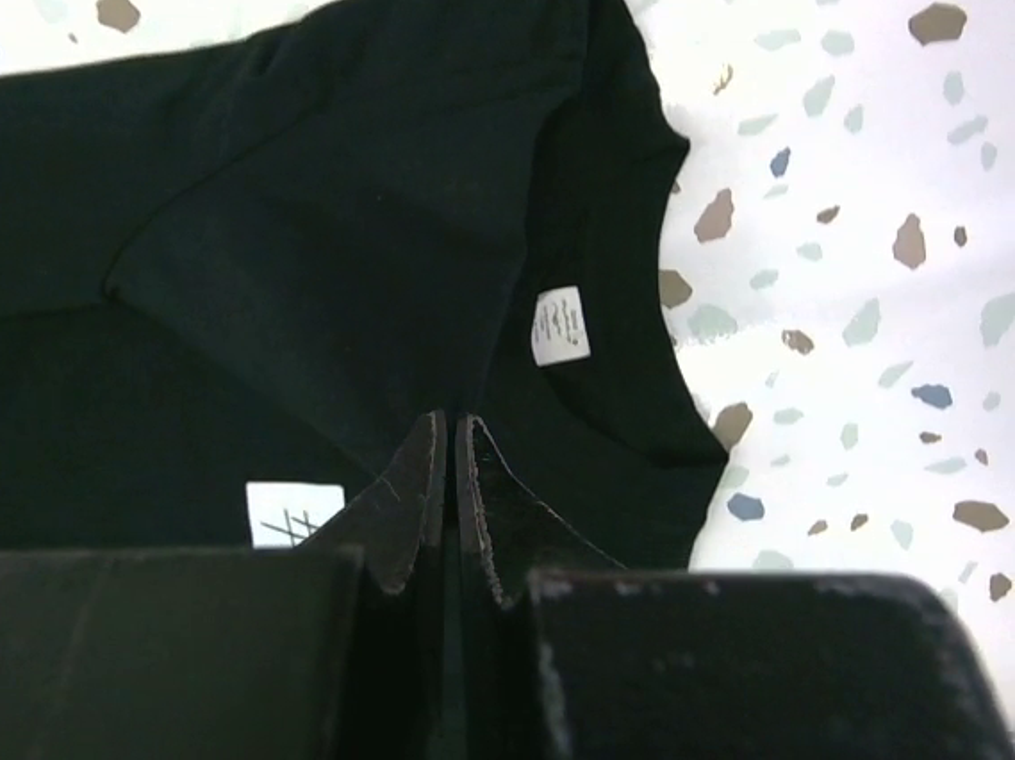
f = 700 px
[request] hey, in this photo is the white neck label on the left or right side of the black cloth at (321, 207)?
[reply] right
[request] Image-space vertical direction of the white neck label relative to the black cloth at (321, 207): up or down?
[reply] down
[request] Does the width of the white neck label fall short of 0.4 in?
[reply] no
